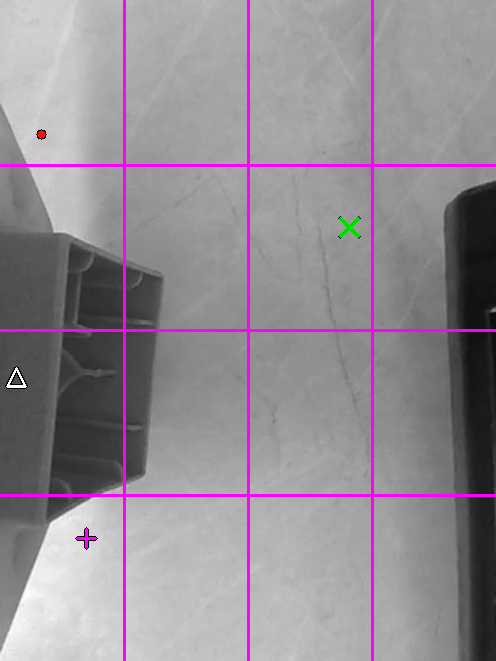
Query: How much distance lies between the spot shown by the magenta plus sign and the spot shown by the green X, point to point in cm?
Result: around 7.6 cm
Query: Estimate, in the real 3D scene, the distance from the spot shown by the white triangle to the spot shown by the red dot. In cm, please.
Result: around 6.8 cm
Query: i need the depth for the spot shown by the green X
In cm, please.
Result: around 11.2 cm
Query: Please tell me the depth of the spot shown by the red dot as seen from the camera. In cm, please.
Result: around 12.0 cm
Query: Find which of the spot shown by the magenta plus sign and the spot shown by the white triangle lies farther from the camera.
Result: the spot shown by the magenta plus sign
